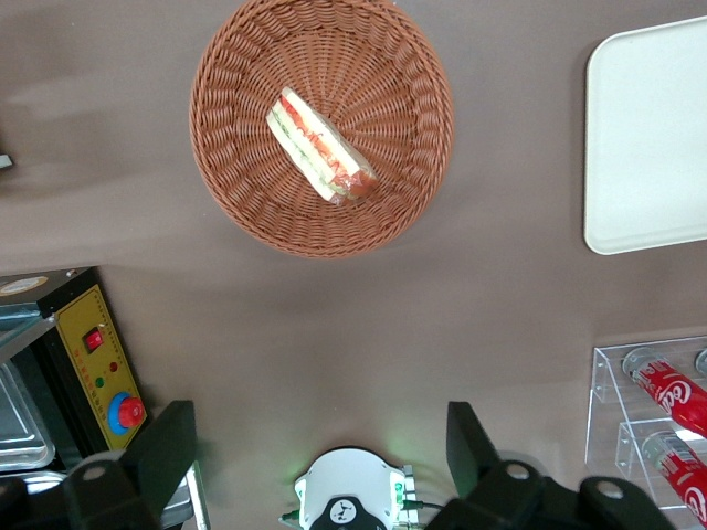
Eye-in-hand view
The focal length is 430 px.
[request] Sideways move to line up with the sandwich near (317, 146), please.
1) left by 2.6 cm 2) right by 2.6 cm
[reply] 1
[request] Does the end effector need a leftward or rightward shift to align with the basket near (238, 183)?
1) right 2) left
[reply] 2
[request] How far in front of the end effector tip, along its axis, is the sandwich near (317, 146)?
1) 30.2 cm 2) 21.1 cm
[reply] 1
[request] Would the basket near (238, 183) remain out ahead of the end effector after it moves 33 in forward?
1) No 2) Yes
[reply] 1
